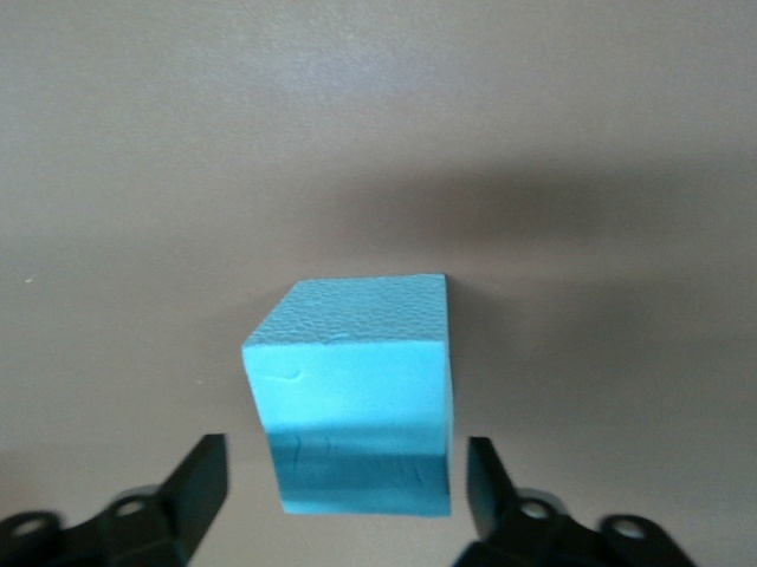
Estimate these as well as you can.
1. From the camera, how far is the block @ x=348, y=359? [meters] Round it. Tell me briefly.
The z-distance from the camera to the block @ x=348, y=359 is 0.14m.
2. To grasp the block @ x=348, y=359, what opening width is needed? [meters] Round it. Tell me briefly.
Edge to edge, the block @ x=348, y=359 spans 0.06m.
